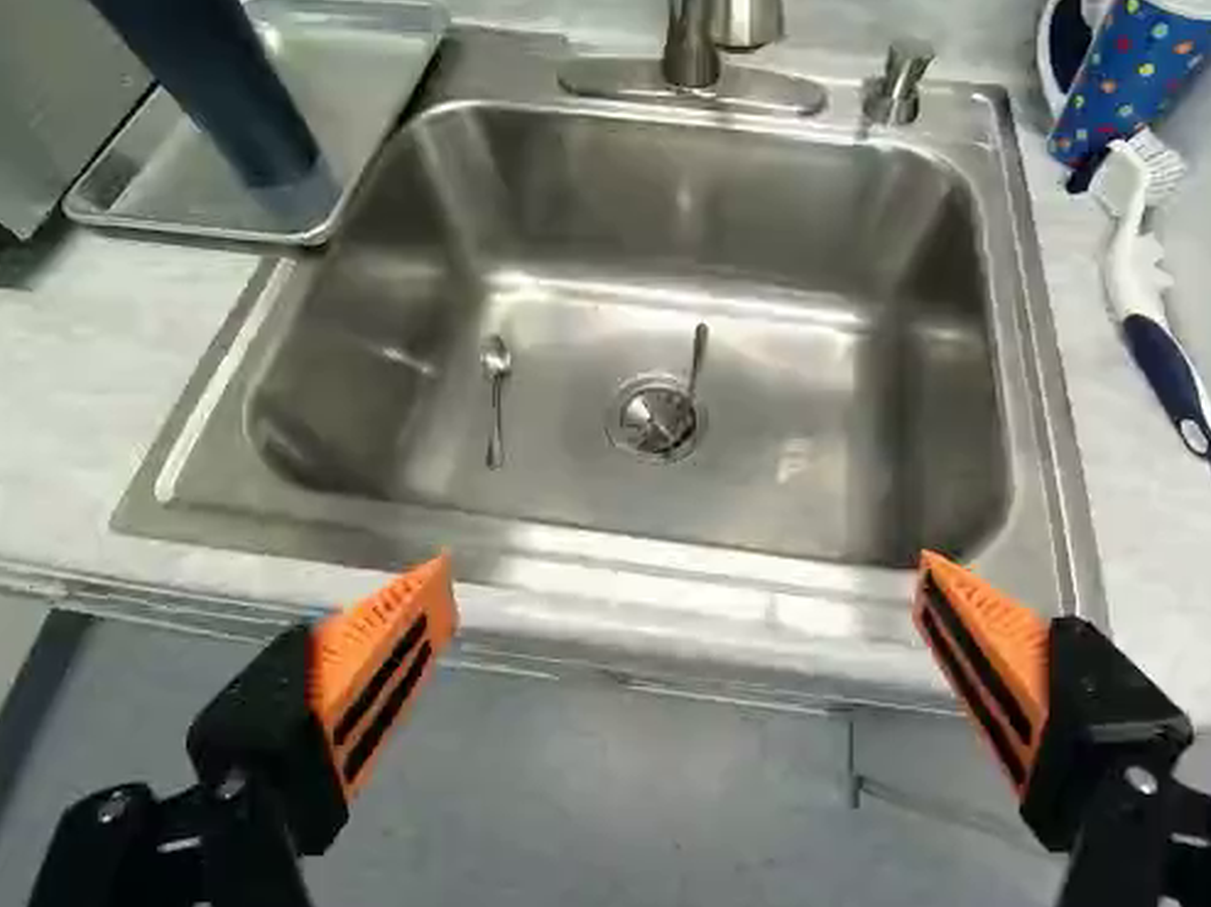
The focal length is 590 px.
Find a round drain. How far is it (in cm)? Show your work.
Position in the image: (653, 422)
Opposite edges: (615, 400), (699, 435)
Size in the image = √((699 − 615)² + (435 − 400)²) = 91 px
Real size ≈ 10.3 cm
Distance from the camera = focal length × real size ÷ size in the image = 590 × 10.3 ÷ 91 = 66.8 cm
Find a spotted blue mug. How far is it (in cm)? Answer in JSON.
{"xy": [1177, 6], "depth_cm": 39.9}
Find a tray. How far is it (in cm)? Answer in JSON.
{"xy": [349, 57], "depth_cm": 58.7}
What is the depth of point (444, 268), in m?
0.637
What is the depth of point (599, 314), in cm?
69.8
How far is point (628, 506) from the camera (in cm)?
60.5
